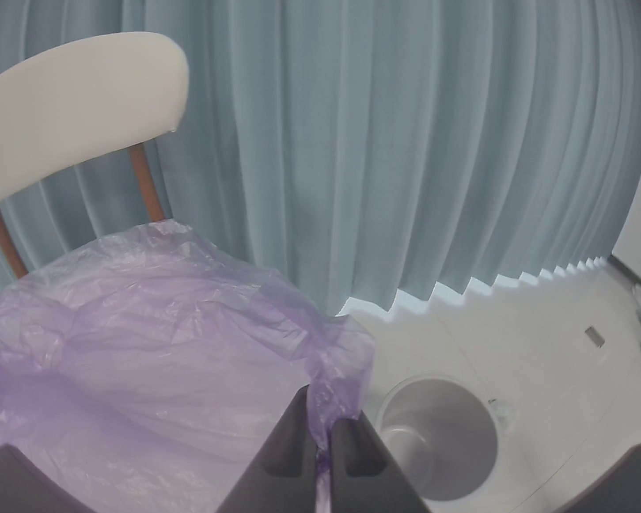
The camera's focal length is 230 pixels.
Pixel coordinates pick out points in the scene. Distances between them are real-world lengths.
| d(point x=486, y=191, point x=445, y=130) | 26 cm |
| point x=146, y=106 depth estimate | 22 cm |
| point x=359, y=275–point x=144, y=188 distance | 62 cm |
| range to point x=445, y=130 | 53 cm |
